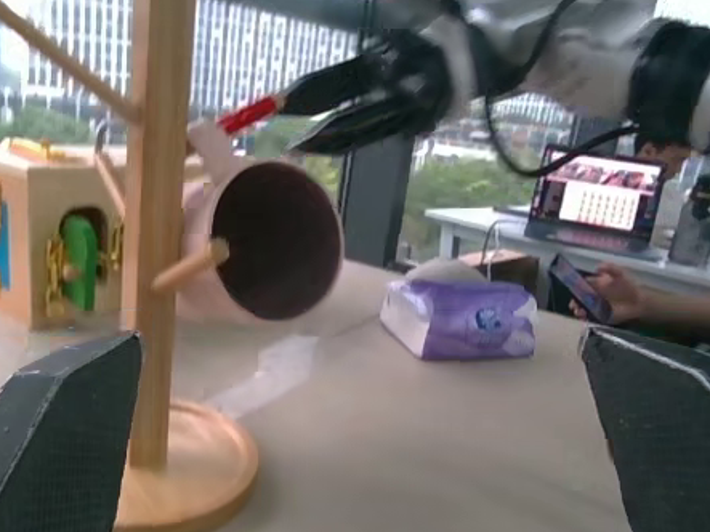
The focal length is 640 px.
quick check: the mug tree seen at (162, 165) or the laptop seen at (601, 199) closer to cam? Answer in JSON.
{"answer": "mug tree"}
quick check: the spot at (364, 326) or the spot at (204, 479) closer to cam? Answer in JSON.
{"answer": "spot at (204, 479)"}
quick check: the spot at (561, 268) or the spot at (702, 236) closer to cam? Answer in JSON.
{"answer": "spot at (561, 268)"}
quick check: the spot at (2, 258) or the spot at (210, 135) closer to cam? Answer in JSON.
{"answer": "spot at (210, 135)"}
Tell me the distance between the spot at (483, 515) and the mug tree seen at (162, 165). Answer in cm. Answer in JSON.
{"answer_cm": 23.5}
